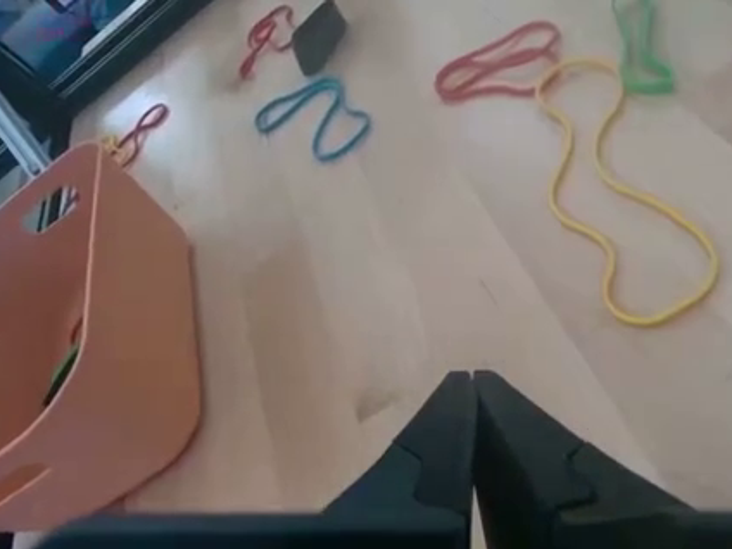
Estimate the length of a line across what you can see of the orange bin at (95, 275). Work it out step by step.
True size: about 19.2 cm
Edge pixels: (15, 529), (124, 173)
Size in the image = sqrt((124 - 15)^2 + (529 - 173)^2) = 372 px
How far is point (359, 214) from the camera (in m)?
0.30
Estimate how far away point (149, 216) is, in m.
0.33
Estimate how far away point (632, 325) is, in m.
0.20
